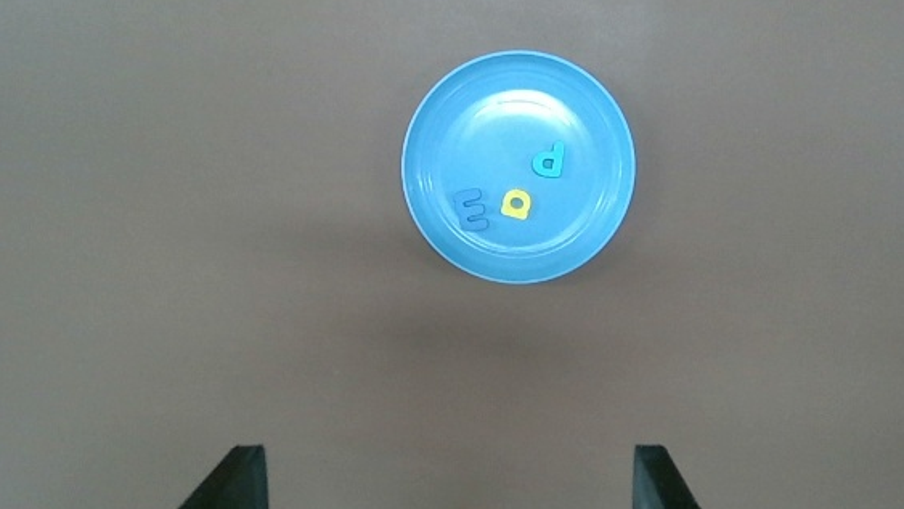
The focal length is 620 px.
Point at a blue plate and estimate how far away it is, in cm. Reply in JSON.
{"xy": [516, 159], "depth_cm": 54.2}
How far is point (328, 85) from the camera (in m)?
0.539
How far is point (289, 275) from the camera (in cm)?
56.9
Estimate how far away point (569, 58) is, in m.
0.533
